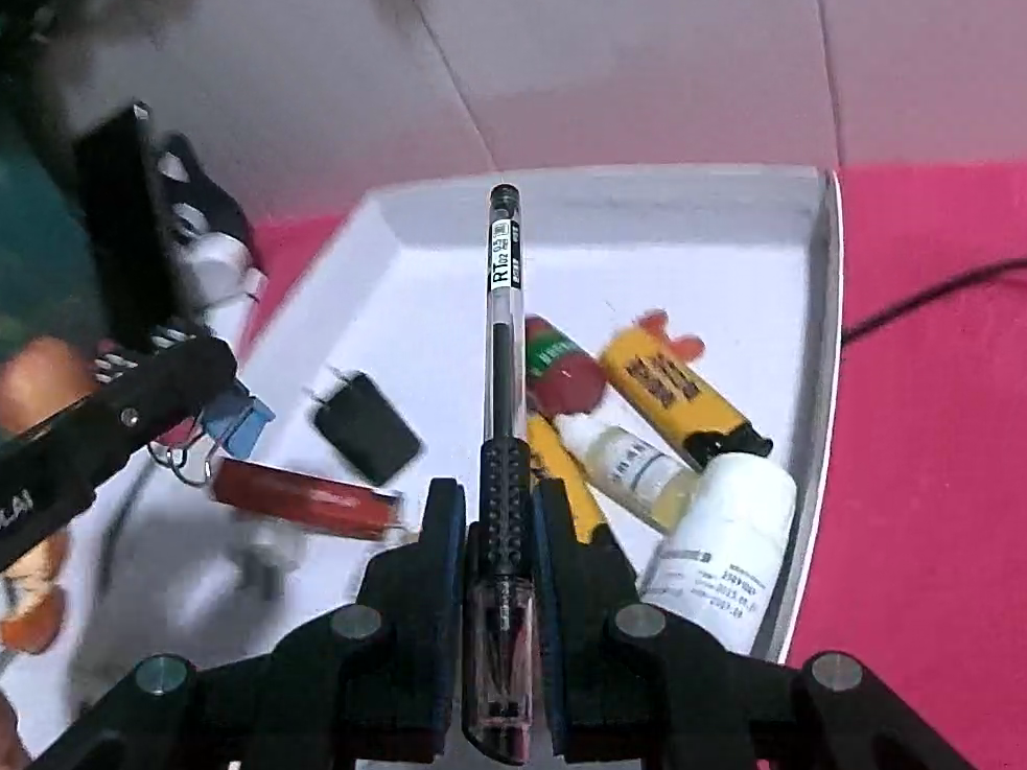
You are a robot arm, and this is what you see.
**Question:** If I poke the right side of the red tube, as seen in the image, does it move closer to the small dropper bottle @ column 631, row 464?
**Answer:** No

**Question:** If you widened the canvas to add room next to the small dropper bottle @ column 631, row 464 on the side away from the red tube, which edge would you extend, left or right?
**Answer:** Right

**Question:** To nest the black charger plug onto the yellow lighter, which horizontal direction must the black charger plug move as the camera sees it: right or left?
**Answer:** Right

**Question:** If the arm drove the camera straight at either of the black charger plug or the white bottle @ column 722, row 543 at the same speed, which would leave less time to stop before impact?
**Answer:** The white bottle

